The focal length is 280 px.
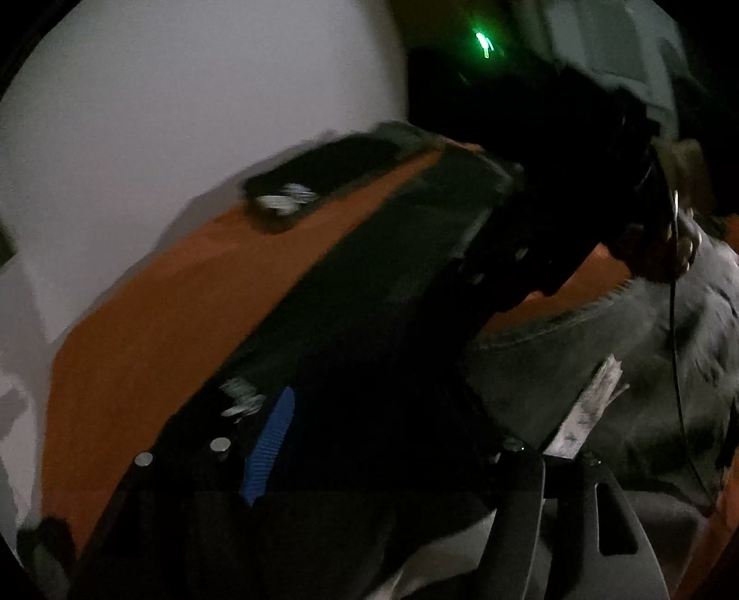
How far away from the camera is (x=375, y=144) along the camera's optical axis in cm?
62.8

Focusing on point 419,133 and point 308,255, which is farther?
point 419,133

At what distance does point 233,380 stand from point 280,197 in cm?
40.5

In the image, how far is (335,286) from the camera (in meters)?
0.33

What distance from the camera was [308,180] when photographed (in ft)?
1.86

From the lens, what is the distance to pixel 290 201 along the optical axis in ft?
1.72

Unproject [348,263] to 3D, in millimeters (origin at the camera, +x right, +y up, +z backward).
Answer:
(-24, 57, -350)

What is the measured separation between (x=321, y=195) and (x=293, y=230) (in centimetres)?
9.7

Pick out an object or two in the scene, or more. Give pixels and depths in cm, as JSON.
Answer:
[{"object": "folded dark garment", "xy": [319, 184], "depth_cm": 55.8}]

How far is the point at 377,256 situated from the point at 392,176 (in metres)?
0.32

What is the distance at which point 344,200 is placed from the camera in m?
0.55

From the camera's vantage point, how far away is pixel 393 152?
603mm

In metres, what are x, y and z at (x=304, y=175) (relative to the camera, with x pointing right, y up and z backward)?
(-0.142, 0.302, -0.579)

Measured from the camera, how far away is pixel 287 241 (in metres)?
0.49

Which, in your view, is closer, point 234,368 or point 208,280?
point 234,368

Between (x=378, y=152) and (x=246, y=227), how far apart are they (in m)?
0.36

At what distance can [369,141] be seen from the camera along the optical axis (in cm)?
64.0

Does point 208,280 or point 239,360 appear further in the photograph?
point 208,280
